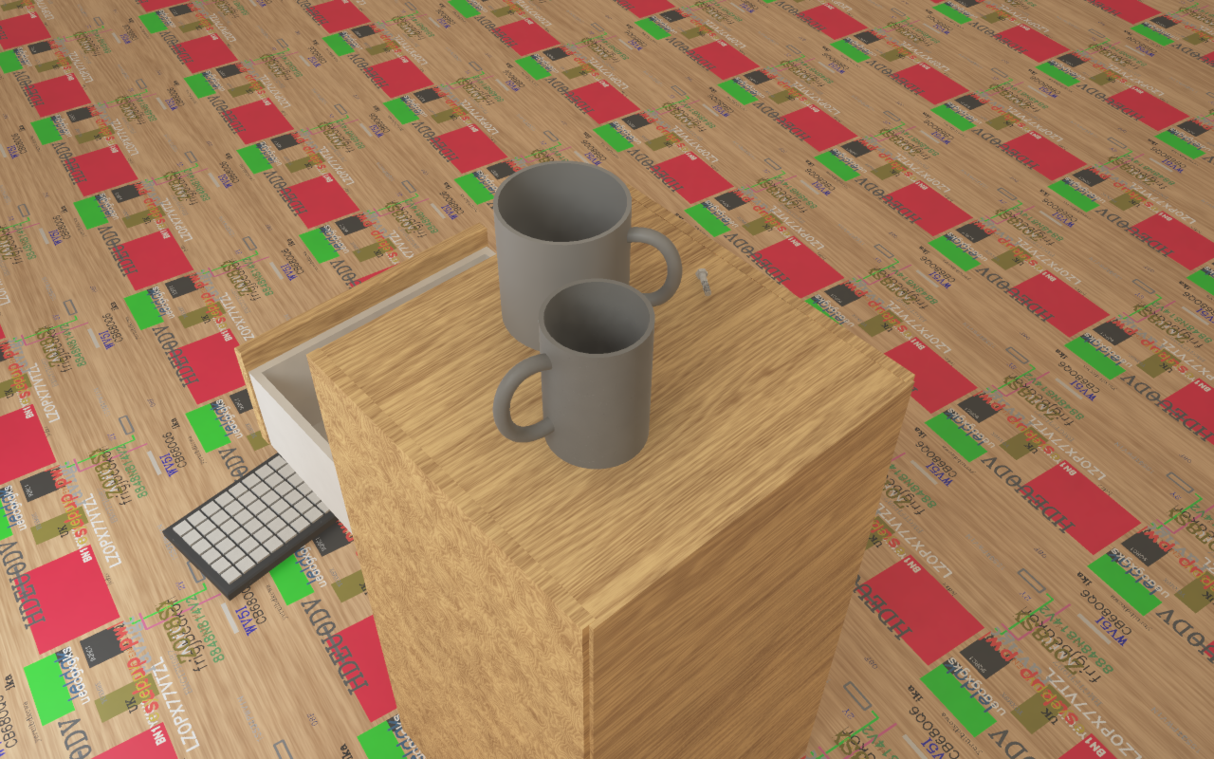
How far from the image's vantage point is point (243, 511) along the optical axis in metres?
1.318

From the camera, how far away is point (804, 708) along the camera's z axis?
103.7cm

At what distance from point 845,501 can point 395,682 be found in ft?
1.645

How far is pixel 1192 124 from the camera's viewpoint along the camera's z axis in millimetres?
1930

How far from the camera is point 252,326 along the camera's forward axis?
5.122ft

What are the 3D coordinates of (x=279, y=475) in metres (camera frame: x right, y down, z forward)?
(-0.394, 0.116, 1.356)

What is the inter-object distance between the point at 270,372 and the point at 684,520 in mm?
477

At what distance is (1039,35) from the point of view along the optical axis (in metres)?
2.136

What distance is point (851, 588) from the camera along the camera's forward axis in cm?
92.3

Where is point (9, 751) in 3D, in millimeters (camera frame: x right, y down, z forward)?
(-599, 373, 1129)

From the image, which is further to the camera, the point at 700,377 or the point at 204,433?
the point at 204,433

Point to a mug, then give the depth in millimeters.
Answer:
[566,216], 791 millimeters

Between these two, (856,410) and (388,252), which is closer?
(856,410)

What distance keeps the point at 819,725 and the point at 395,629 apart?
467 millimetres

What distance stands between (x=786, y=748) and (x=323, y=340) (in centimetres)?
57.8

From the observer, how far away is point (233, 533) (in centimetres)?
129.6

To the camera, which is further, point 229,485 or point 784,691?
point 229,485

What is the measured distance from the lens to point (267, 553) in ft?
4.191
